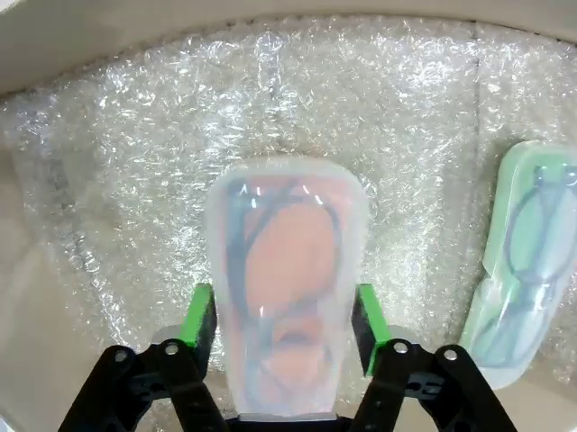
Operator: By what amount is the mint green case at column 523, row 271 deeper than point column 33, row 373? Answer in metres. Just the number.
Robot: 0.029
Operator: Say whether point column 413, row 391 sits closer to the lens than point column 474, row 64 does.
Robot: yep
Operator: Am I right that point column 526, row 261 is closer to the camera than point column 128, row 353, or not?
Robot: nope
Operator: How far is point column 278, row 182 from where the picture was taken? Answer in metres. Just the number.
Robot: 0.122
Operator: Let me know the depth of point column 526, row 101. Answer in metres. Just the number.
Robot: 0.125
